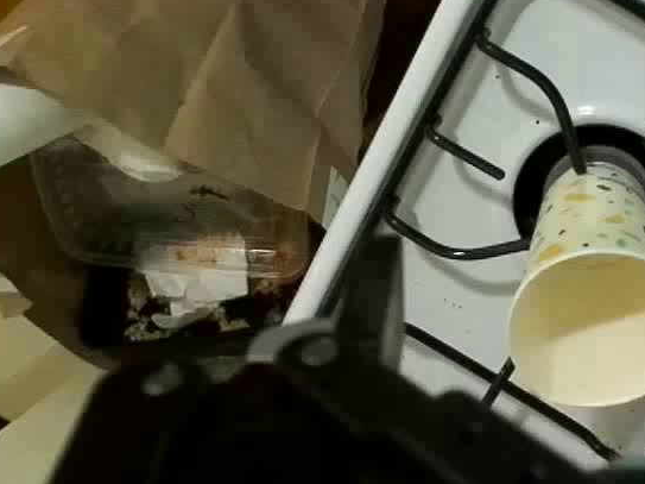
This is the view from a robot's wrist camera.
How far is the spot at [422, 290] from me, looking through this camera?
0.555m.
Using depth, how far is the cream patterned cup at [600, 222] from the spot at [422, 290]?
0.176m.
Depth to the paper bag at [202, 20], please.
0.676m.
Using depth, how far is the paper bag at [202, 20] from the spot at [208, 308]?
0.263m.
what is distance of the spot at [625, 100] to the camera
0.455m.
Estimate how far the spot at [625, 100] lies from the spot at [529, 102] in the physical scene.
0.054m.
